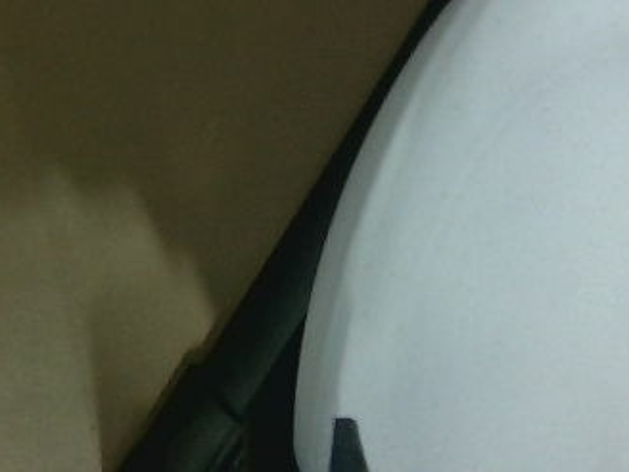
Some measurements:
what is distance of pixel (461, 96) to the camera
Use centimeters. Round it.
~18 cm.
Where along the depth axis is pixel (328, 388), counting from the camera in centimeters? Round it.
~16 cm.
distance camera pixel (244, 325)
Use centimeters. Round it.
~21 cm.
